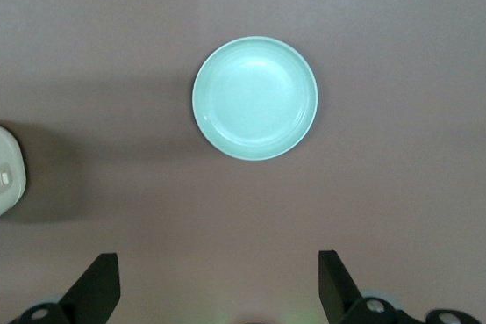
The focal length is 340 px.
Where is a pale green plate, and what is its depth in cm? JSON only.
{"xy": [255, 98], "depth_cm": 55.2}
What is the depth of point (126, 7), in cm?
52.1
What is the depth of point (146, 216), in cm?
61.9
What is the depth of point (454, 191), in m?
0.610
